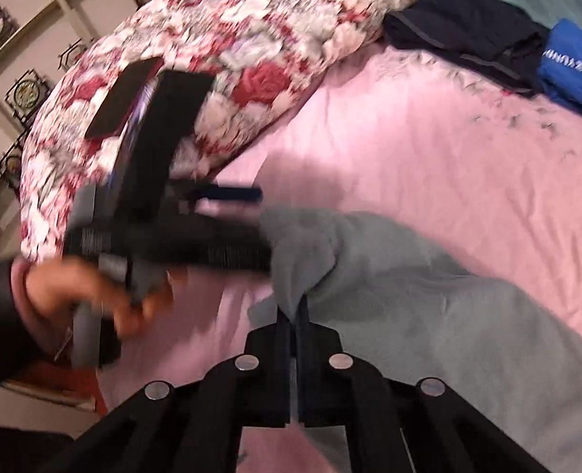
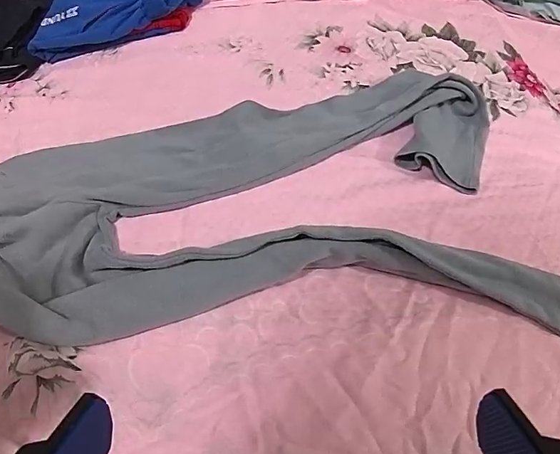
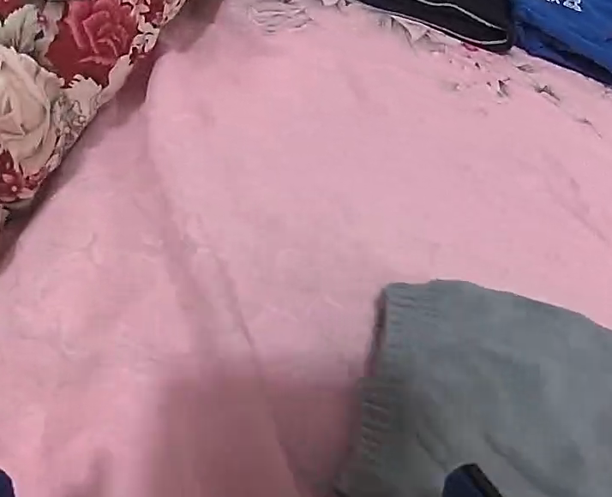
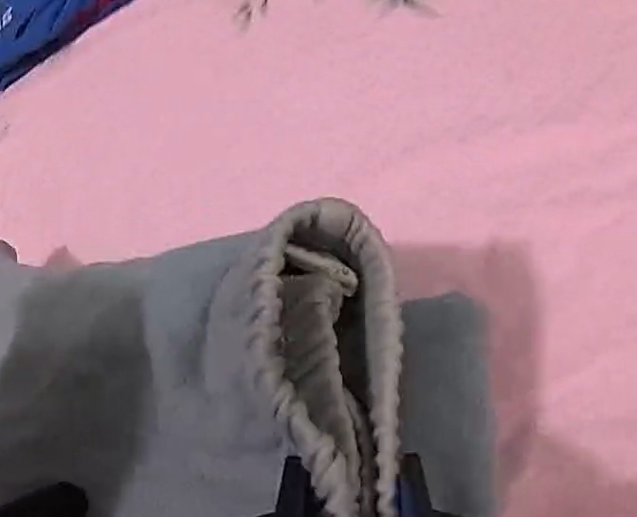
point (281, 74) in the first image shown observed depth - 317 millimeters
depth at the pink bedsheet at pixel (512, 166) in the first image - 221 millimeters
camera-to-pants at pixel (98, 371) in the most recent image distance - 223 millimeters
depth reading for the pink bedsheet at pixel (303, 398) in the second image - 263 millimeters
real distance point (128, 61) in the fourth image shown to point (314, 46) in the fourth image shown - 175 millimeters
